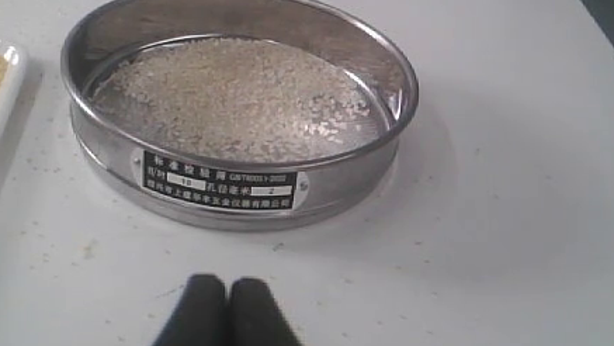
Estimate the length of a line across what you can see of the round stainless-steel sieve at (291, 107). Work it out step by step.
Physical size ≈ 18.5 cm
Endpoints: (70, 107), (415, 107)
Size in the image = 415 − 70 = 345 px
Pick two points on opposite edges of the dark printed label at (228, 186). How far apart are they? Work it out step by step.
Physical size ≈ 7.5 cm
Endpoints: (142, 174), (293, 196)
Size in the image = √((293 − 142)² + (196 − 174)²) = 153 px
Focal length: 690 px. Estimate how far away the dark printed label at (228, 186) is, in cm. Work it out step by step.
Distance from the camera = focal length × physical size ÷ size in the image = 690 × 7.5 ÷ 153 = 33.8 cm
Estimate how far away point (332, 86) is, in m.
0.464
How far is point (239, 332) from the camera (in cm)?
9.3
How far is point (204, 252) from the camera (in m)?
0.337
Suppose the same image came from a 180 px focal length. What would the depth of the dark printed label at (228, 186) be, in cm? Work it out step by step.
Distance from the camera = focal length × physical size ÷ size in the image = 180 × 7.5 ÷ 153 = 8.8 cm
